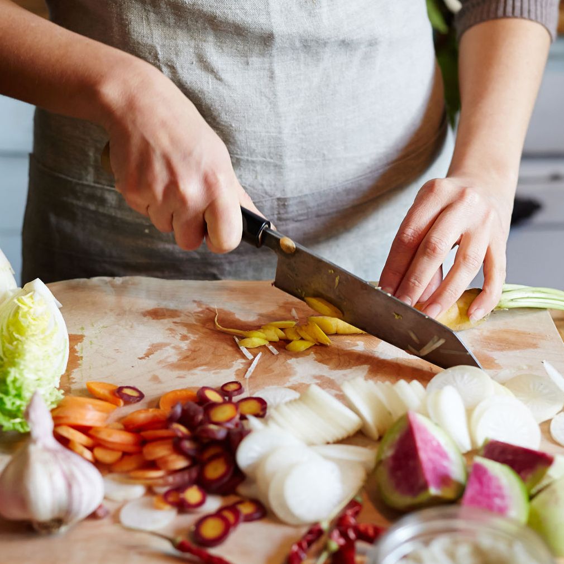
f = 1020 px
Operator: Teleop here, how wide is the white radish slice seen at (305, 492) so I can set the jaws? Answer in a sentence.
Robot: In reality, the white radish slice seen at (305, 492) is 1.8 in wide.
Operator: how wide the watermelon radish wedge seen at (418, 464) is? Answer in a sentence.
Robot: To fit around the watermelon radish wedge seen at (418, 464), the fingers should spread 2.2 in.
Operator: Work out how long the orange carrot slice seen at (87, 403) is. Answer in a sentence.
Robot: The true length of the orange carrot slice seen at (87, 403), not its pixel size, is 1.5 in.
